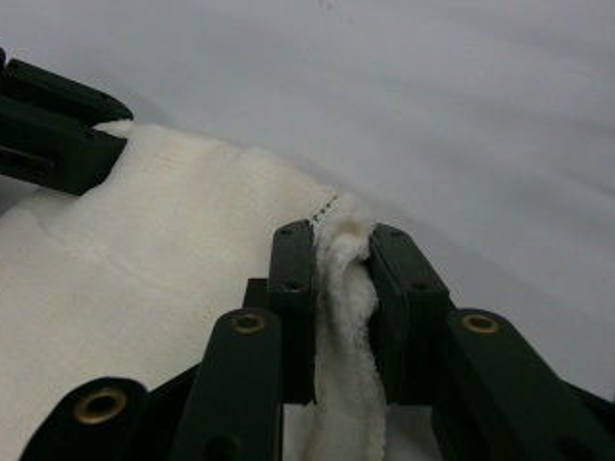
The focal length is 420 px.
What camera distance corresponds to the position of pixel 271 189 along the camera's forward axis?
0.10 meters

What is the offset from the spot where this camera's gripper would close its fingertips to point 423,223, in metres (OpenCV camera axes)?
(0.027, -0.008, 0.011)

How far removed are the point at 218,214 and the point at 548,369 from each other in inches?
2.96

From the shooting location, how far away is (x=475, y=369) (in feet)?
0.18

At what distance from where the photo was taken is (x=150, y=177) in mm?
116

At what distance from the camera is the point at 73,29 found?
22.2cm

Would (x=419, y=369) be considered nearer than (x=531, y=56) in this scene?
Yes

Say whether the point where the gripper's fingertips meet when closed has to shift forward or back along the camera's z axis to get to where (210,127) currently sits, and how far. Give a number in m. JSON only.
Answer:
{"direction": "forward", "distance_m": 0.049}

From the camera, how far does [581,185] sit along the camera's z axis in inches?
4.69

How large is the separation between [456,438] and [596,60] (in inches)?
5.47

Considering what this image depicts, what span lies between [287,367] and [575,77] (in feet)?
0.45

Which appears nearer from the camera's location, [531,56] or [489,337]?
[489,337]

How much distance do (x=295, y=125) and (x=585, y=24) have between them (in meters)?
0.11

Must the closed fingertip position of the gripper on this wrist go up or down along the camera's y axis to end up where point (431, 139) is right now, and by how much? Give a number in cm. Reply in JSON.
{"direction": "up", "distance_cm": 3.6}

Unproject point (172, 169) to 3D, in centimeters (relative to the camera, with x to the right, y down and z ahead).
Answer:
(-3.8, -1.7, 11.7)

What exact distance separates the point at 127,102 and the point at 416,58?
122 millimetres

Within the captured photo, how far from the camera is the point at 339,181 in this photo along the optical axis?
0.14 meters

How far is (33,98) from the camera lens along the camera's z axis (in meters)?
0.14

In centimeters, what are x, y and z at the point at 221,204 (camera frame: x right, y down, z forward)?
(-2.1, -0.6, 10.4)

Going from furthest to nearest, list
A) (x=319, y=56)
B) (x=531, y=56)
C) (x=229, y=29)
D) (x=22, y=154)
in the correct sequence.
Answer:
(x=229, y=29)
(x=319, y=56)
(x=531, y=56)
(x=22, y=154)

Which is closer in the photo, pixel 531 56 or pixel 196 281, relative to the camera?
pixel 196 281

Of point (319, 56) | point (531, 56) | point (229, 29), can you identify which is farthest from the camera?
point (229, 29)

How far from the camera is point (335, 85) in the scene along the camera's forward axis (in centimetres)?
16.0

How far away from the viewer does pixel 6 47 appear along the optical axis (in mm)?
227

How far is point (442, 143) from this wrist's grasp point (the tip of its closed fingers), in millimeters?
56

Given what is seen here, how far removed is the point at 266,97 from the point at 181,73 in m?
0.05

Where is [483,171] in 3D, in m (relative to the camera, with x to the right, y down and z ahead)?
(0.053, -0.018, 0.128)
